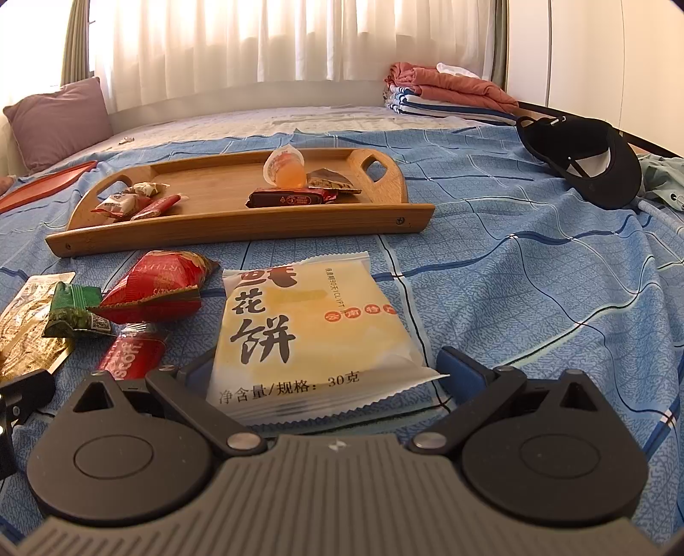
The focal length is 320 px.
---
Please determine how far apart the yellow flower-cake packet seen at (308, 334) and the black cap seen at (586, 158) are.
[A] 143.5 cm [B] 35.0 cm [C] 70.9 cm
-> C
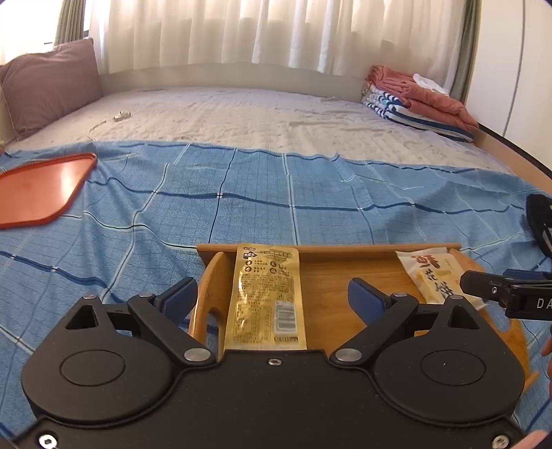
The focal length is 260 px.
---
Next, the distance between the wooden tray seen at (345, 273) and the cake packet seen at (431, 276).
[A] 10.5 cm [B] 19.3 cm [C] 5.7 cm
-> A
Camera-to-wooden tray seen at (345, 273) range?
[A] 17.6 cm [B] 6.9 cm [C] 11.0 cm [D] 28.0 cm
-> D
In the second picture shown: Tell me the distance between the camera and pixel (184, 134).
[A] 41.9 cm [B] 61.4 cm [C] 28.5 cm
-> B
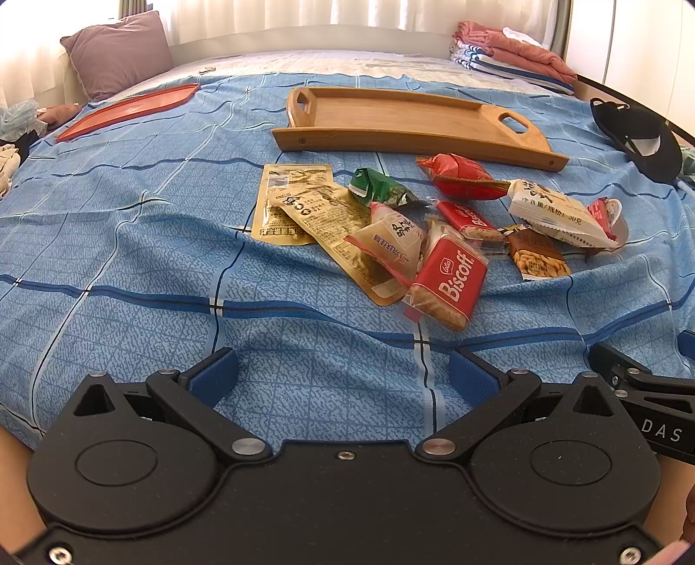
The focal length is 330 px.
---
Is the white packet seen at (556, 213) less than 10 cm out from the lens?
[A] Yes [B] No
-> B
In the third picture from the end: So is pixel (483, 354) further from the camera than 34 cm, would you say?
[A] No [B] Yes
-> A
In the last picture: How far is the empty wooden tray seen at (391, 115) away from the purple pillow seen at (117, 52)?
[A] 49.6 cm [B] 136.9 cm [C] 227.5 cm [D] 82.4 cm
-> B
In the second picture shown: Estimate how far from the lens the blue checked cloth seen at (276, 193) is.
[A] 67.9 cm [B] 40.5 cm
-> B
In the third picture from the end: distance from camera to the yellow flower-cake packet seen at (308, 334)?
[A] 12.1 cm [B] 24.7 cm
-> A
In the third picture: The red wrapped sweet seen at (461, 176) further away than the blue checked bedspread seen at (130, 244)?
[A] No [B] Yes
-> B
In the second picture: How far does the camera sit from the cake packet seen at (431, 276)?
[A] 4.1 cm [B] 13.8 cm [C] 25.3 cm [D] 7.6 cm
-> C
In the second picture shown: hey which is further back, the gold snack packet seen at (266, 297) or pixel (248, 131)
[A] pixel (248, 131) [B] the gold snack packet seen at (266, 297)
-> A
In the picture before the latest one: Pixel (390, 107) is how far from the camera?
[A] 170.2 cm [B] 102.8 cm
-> B
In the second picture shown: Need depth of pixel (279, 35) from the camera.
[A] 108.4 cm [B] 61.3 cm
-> A
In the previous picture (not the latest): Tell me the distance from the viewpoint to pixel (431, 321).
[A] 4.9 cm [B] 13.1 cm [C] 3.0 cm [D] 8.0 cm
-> D
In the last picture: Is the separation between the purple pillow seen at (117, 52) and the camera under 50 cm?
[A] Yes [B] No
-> B
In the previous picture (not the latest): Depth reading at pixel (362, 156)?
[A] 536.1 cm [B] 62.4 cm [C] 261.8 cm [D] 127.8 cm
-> B
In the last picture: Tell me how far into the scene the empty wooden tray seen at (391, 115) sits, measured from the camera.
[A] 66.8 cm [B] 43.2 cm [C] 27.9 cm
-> B
